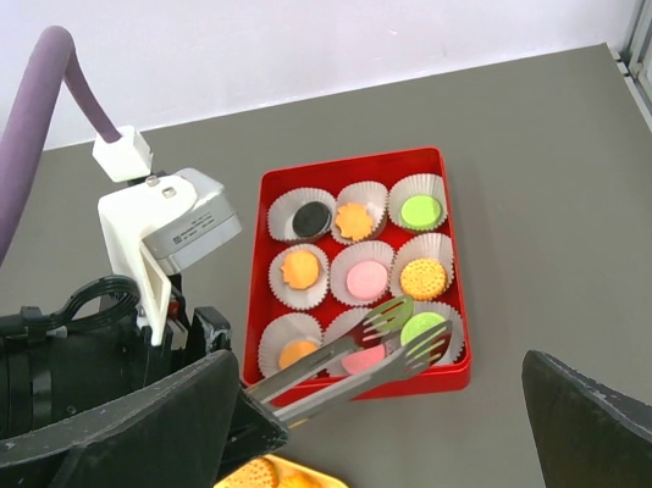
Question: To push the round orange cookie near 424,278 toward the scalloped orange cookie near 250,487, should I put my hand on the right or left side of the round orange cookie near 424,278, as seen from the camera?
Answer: right

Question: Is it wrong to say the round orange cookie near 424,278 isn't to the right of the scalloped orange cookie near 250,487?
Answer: yes

